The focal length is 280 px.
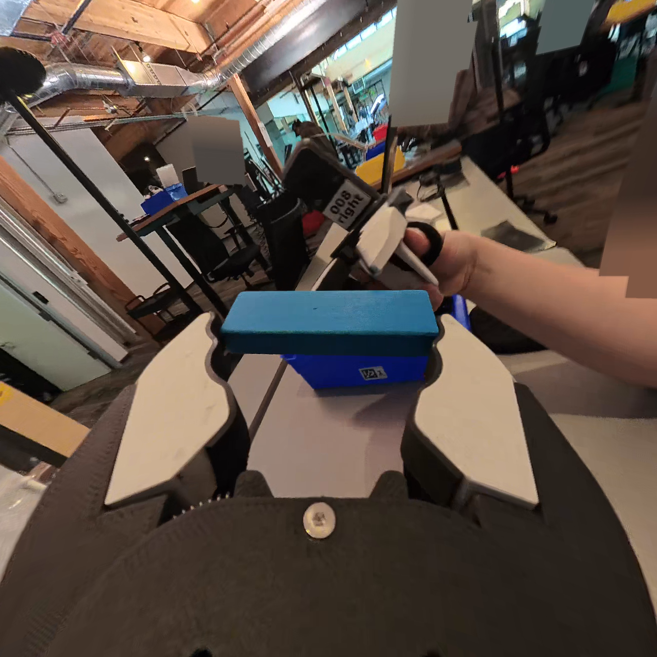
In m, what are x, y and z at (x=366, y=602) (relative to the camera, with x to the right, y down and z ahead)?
(0.006, 0.040, 0.041)

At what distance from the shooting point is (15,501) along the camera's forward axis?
0.27m

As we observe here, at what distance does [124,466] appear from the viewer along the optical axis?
61 mm

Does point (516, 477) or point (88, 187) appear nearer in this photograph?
point (516, 477)

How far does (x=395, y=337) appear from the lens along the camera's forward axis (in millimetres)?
112

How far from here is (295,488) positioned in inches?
15.11

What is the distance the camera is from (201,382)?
8.4 cm

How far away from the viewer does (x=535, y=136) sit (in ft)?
5.40

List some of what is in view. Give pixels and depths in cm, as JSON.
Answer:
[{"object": "grey table", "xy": [320, 444], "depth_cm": 42.3}, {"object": "flat blue block", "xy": [327, 312], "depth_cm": 12.2}, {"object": "blue bin", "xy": [355, 373], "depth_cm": 45.7}]

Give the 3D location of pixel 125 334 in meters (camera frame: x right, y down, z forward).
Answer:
(-3.097, 0.097, 4.210)

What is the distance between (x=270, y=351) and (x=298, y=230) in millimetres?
1339

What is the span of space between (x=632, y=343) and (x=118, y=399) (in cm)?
37.0

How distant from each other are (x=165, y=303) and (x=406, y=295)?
248.3 cm

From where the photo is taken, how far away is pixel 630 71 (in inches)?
122.56

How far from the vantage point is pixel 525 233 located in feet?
2.21

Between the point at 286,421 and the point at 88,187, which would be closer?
the point at 286,421

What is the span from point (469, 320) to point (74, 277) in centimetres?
305.2
